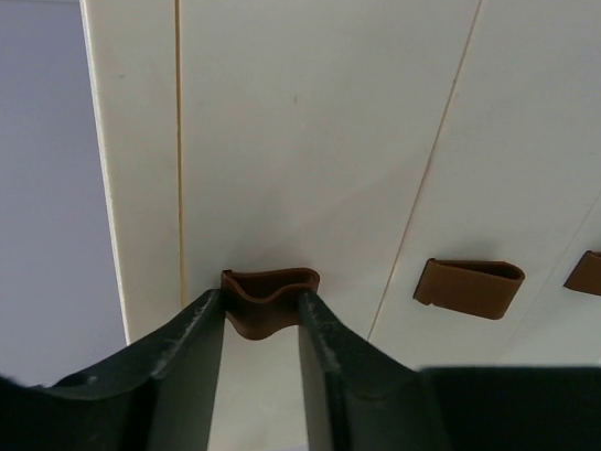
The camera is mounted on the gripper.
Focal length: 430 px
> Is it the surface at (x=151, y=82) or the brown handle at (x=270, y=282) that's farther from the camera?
The brown handle at (x=270, y=282) is the farther one.
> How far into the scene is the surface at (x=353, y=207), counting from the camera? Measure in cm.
I'd estimate 14.1 cm.
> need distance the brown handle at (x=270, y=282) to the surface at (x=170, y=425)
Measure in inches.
Straight line: 2.9 in.
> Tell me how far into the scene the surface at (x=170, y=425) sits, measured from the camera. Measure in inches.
It's about 2.9 in away.
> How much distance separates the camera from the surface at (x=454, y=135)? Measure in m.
Around 0.134 m.
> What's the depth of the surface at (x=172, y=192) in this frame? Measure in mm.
It's roughly 122 mm from the lens.
